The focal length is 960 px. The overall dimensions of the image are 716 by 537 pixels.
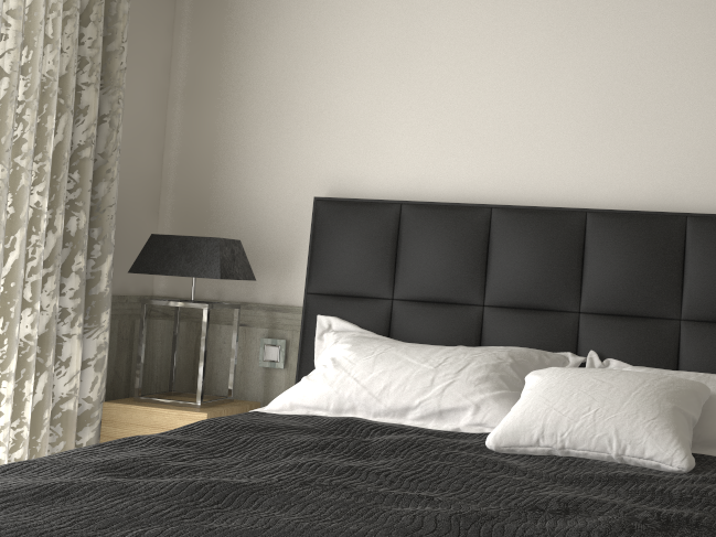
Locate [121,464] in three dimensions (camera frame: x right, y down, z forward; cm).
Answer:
(-57, 48, 248)

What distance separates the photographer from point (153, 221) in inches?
183

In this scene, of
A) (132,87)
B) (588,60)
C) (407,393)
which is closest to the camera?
(407,393)

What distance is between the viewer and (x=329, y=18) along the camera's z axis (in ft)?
14.4

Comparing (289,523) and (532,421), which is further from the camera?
(532,421)

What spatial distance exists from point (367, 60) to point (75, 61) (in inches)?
47.5

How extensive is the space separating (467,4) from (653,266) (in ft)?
4.61

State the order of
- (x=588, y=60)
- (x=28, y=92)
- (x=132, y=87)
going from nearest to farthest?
(x=28, y=92), (x=588, y=60), (x=132, y=87)

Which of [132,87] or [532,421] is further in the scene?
[132,87]

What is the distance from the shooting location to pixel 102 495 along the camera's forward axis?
2165mm

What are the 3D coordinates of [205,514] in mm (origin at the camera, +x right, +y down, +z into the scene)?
(-308, 505, 2060)

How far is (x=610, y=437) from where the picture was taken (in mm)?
2806

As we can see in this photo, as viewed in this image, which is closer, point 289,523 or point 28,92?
point 289,523

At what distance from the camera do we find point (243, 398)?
14.6ft

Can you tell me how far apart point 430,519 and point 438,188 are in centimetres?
230

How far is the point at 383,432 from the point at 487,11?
76.2 inches

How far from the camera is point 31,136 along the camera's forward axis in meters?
3.68

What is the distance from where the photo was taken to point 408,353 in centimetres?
361

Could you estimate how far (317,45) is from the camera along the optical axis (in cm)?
439

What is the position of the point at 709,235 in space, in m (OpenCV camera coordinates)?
(1.36, -0.13, 3.59)

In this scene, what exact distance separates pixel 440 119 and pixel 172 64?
136 cm

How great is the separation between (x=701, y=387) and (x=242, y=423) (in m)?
1.49

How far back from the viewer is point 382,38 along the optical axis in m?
4.27
